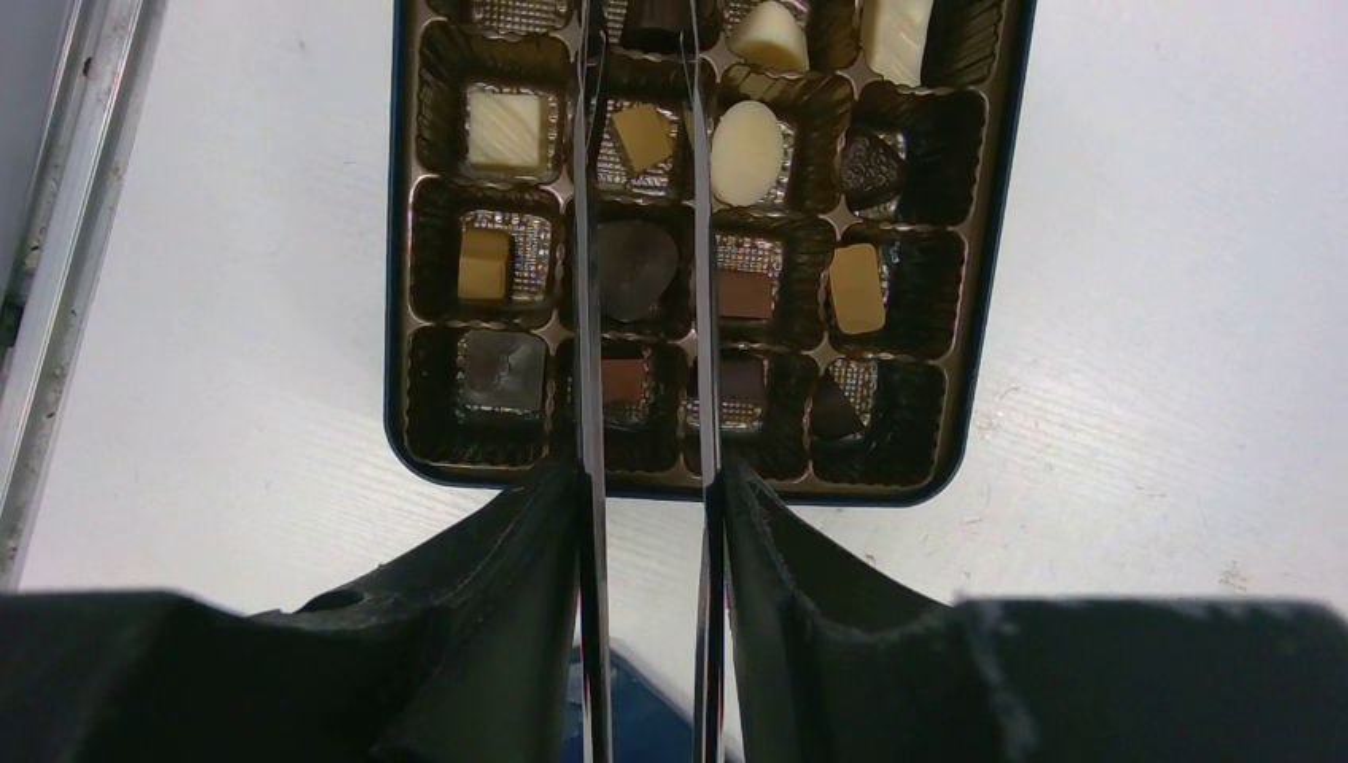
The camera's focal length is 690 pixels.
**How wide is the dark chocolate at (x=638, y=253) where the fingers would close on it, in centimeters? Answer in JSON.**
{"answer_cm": 2.5}

